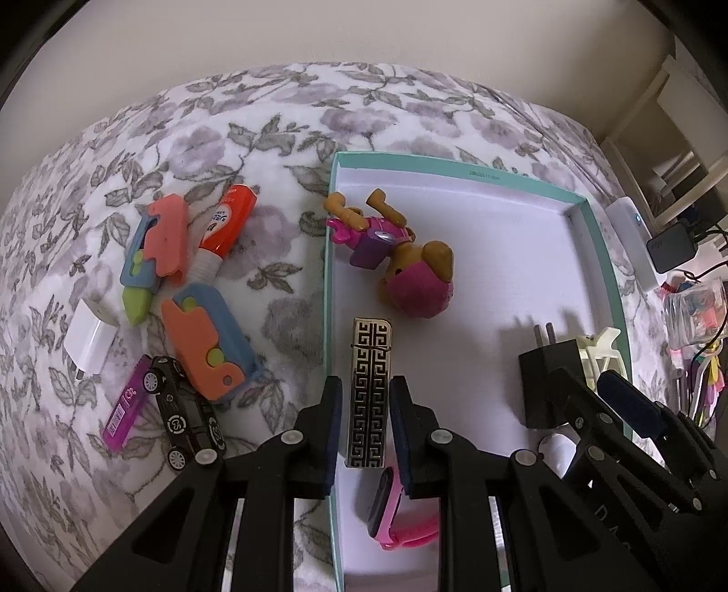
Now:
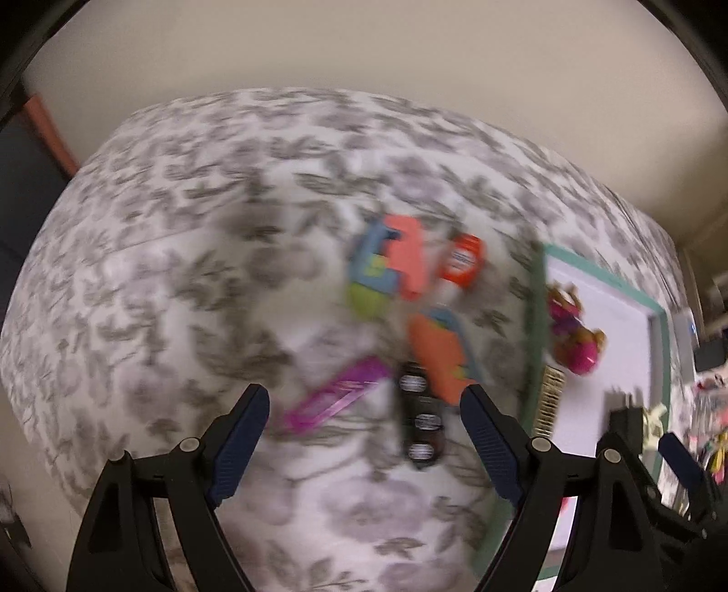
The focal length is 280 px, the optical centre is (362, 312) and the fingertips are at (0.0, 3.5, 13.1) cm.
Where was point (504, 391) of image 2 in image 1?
[305, 365]
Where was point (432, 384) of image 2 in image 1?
[187, 377]
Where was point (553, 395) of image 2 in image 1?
[375, 359]
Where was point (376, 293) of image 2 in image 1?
[138, 289]
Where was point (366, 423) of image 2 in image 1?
[157, 430]
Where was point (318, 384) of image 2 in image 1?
[117, 397]
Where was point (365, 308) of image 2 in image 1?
[132, 309]
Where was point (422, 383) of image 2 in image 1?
[157, 380]
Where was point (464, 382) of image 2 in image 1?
[223, 368]
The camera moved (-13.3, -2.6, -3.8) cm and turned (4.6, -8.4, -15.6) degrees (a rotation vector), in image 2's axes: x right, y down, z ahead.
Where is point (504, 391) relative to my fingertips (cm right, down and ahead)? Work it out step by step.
Match in image 1: (305, 365)
Lens distortion: too large to triangulate
Depth ≈ 19.7 cm
Right of the camera ≈ 11.3 cm
Down from the camera ≈ 6.3 cm
From the fingertips = (right, down, depth) - fingertips = (11.3, 6.3, 19.7) - (0.0, 3.5, 13.1) = (11.3, 2.8, 6.6) cm
If I closed now, would that point be between the fingertips? no
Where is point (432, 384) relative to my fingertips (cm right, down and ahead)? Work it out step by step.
Match in image 1: (187, 377)
Lens distortion: too large to triangulate
Depth ≈ 18.1 cm
Right of the camera ≈ 4.7 cm
Down from the camera ≈ 4.9 cm
From the fingertips = (right, down, depth) - fingertips = (4.7, 4.9, 18.1) - (0.0, 3.5, 13.1) = (4.7, 1.4, 5.0) cm
If I closed now, would that point be between the fingertips? no
